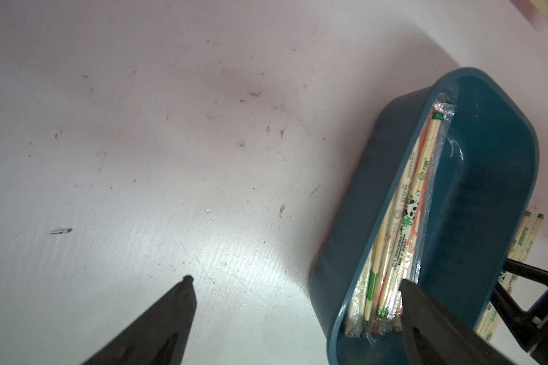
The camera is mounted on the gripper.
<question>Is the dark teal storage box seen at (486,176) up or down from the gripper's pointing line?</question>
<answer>Down.</answer>
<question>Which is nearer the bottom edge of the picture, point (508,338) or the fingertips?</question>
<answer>Point (508,338).</answer>
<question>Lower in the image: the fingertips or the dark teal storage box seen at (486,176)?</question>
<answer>The fingertips.</answer>
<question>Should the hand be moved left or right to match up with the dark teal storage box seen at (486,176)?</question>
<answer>Right.</answer>
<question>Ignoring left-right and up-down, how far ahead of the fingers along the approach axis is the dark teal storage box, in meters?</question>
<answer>0.146 metres.</answer>
